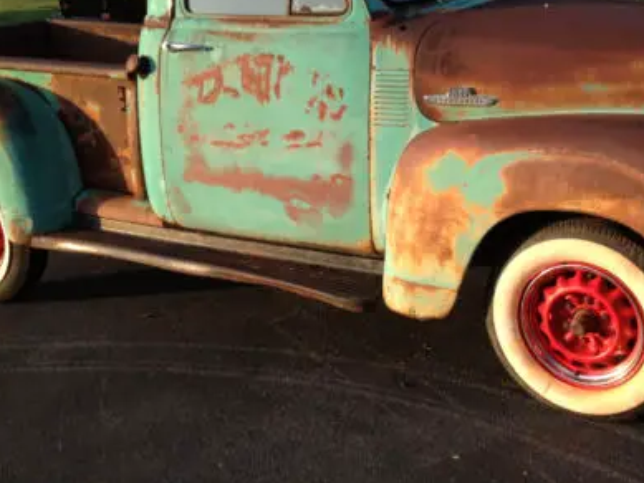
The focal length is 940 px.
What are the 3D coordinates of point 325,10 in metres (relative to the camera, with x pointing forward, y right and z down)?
(3.72, 0.01, -0.92)

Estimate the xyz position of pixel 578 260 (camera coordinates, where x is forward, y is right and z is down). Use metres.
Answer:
(3.27, 0.91, 0.07)

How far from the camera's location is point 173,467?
3.32m

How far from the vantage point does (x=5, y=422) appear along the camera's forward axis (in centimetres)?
370

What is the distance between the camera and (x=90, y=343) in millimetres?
4383

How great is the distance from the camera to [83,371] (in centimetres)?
411

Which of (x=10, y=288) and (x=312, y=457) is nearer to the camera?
(x=312, y=457)

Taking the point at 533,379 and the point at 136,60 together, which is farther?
the point at 136,60

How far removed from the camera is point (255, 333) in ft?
14.3

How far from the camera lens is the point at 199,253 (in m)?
4.19

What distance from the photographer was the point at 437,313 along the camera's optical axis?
353 cm

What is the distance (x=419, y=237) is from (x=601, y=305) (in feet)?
2.30

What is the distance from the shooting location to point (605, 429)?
11.0 ft

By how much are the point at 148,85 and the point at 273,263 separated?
0.97 meters

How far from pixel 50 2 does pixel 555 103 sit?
2460 cm

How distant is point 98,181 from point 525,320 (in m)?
2.26

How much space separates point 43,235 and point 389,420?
78.3 inches

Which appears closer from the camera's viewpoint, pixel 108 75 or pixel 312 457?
pixel 312 457

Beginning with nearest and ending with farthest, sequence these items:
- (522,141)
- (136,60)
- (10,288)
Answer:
1. (522,141)
2. (136,60)
3. (10,288)

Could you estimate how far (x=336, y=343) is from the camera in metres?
4.21

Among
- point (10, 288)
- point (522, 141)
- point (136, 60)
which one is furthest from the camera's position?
point (10, 288)

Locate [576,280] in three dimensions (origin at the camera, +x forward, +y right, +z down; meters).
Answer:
(3.36, 0.92, 0.14)

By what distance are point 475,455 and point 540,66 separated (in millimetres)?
1399
